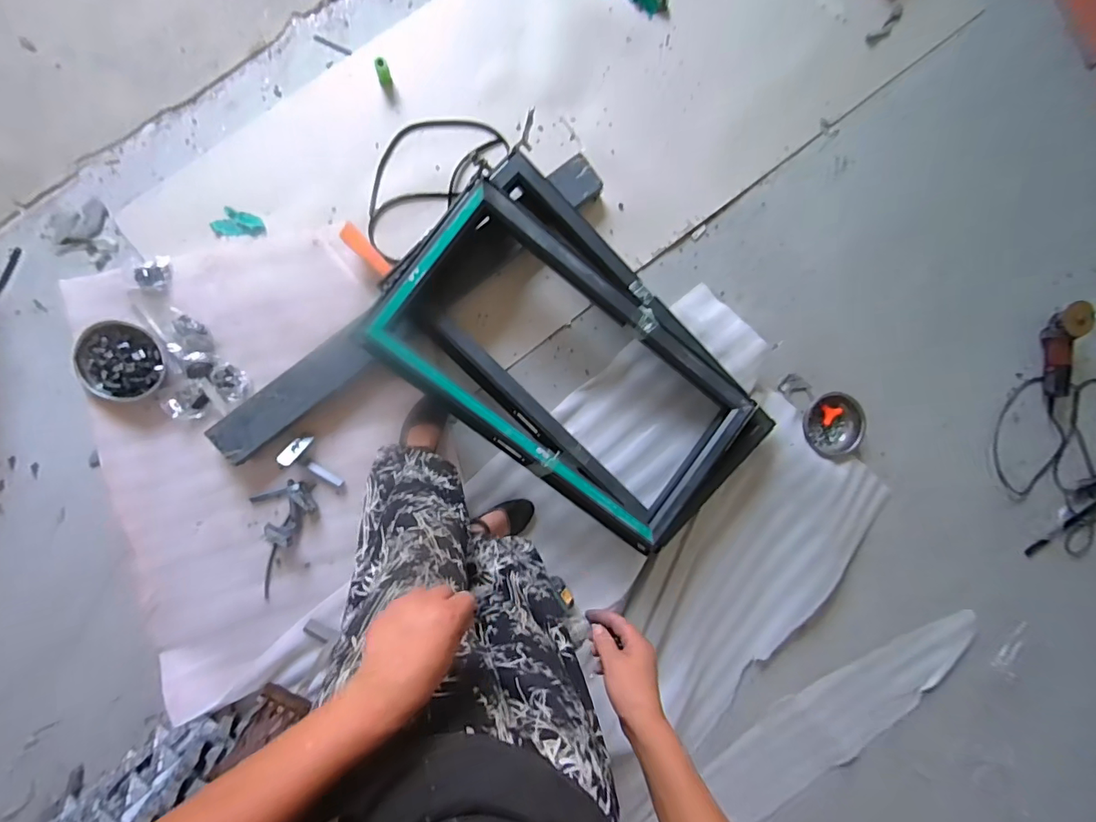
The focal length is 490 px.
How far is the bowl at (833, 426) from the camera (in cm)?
141.8
